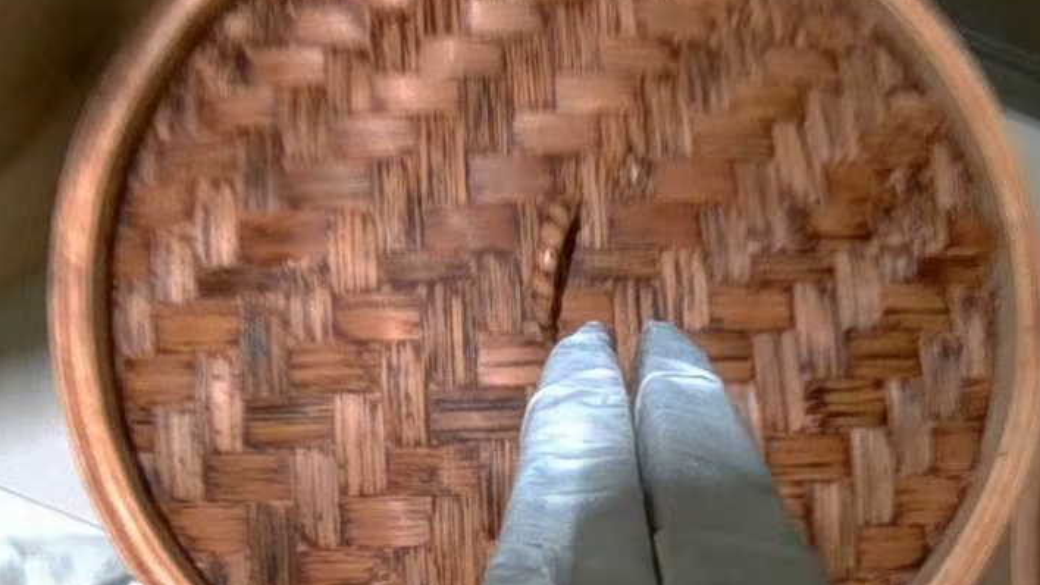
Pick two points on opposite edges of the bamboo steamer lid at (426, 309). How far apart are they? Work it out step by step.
Real size ≈ 27.3 cm
Endpoints: (60, 388), (1021, 181)
Size in pixels = √((1021 - 60)² + (388 - 181)²) = 983 px
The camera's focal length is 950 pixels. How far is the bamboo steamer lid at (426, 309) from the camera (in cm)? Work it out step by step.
Distance = focal length × real size / size in pixels = 950 × 27.3 / 983 = 26.4 cm
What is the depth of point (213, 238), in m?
0.26
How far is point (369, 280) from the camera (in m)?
0.26
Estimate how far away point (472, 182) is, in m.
0.26
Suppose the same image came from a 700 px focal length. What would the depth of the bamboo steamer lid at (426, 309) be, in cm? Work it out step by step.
Distance = focal length × real size / size in pixels = 700 × 27.3 / 983 = 19.4 cm
